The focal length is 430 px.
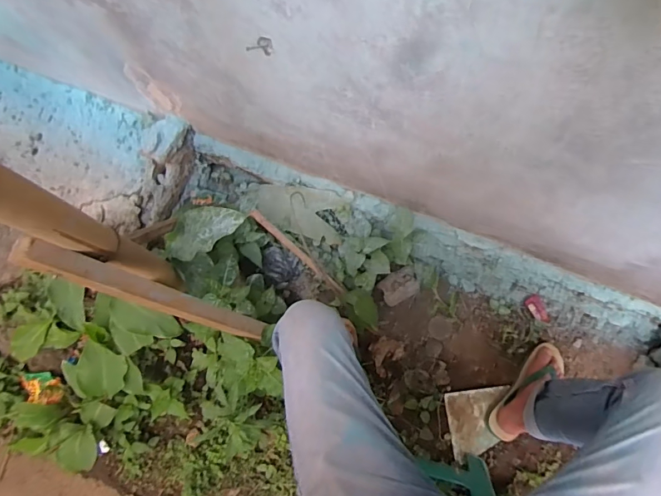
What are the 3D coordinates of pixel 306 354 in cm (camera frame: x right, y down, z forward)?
(-3.5, 15.7, 63.3)

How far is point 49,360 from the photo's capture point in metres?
1.158

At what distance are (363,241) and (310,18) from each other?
60.0 cm

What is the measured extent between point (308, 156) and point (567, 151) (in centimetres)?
57.0

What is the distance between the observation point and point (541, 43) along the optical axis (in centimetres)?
46.4

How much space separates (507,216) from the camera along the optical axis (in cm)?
91.7

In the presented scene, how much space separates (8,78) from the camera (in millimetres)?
1229

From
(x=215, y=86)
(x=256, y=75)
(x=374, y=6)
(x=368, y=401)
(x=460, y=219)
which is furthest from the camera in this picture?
(x=460, y=219)

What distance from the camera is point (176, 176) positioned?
46.29 inches

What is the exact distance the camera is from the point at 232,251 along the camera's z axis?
44.00 inches

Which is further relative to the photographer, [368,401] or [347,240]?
[347,240]

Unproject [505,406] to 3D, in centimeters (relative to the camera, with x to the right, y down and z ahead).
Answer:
(43.1, 39.1, 105.3)

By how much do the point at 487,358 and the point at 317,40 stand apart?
0.887 metres

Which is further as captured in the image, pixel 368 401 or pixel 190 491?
pixel 190 491

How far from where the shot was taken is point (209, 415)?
1.111 metres

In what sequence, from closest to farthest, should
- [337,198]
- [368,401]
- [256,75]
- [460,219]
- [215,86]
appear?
[368,401], [256,75], [215,86], [460,219], [337,198]

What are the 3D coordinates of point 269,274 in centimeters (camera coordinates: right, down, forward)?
(-16.7, 7.2, 118.4)

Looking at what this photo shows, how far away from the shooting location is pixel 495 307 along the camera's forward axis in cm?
113.2

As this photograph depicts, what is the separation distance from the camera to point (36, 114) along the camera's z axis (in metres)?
1.210

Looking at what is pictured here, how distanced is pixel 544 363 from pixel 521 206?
0.462 metres

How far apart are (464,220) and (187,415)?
0.860 meters

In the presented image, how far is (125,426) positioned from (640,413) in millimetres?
1075
